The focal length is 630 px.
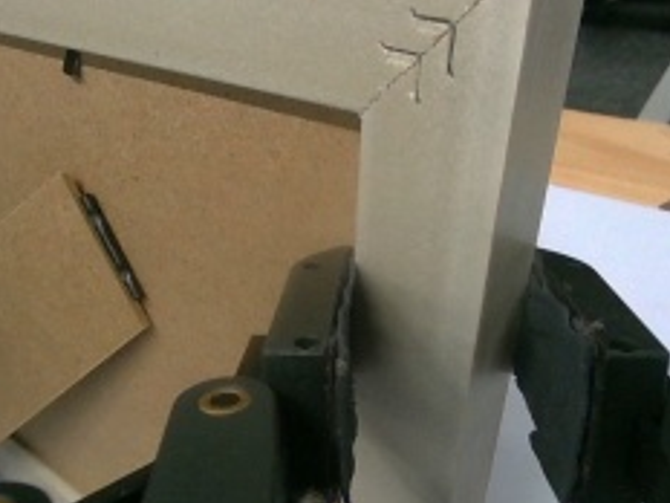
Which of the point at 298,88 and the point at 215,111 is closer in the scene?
the point at 298,88

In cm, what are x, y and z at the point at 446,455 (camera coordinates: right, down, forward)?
(1.6, 3.0, 9.1)

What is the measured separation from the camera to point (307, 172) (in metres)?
0.104

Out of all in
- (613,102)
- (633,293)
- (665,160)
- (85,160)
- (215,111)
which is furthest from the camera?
(613,102)

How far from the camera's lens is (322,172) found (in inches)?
3.96

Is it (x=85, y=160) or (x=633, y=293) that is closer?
(x=85, y=160)

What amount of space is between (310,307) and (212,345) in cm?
7.2

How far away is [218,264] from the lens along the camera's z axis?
136 mm

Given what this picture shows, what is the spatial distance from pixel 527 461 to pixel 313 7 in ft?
0.619

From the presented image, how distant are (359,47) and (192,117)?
5.0 cm

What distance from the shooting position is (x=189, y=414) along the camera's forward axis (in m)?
0.066

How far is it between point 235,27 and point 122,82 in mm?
52

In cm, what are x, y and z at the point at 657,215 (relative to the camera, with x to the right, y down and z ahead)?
(15.6, -1.7, 29.5)

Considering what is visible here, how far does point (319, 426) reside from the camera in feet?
0.238

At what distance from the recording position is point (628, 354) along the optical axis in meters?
0.070

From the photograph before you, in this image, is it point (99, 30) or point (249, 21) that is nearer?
point (249, 21)

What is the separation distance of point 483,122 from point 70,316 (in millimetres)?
134

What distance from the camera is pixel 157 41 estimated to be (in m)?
0.113

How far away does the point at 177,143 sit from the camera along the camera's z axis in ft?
0.432

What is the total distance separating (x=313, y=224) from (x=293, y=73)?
0.027 meters

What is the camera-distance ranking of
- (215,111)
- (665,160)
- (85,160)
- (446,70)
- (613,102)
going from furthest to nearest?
1. (613,102)
2. (665,160)
3. (85,160)
4. (215,111)
5. (446,70)

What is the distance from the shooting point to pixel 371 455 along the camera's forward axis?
98 millimetres

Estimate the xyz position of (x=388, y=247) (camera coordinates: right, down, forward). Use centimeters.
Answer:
(0.8, -0.1, 9.0)
